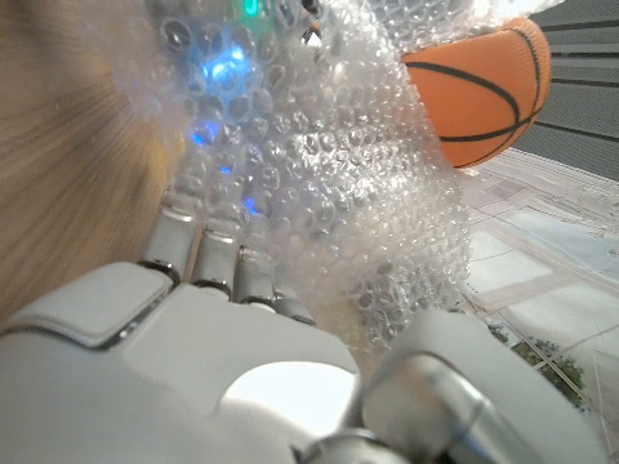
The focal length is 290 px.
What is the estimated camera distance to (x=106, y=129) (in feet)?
0.842

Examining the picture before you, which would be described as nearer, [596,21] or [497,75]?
[497,75]

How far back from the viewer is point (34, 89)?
175mm

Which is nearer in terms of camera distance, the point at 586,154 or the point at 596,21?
the point at 596,21

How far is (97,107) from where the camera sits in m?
0.255

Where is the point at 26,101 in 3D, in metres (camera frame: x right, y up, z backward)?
(-0.182, 0.078, -0.165)

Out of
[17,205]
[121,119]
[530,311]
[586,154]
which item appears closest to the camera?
[17,205]

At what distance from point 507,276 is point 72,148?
649 mm

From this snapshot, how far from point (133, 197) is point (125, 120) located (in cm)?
10.9

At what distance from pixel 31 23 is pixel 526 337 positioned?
2.149ft

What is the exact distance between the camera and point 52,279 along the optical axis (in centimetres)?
13.6

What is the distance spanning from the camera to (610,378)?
40.7 centimetres

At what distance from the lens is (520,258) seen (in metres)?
0.598

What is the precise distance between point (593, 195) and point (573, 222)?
0.111 meters

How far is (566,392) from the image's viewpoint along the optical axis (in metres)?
0.413

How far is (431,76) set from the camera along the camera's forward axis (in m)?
0.245

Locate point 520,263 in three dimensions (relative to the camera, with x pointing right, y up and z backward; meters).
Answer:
(0.384, -0.056, -0.586)
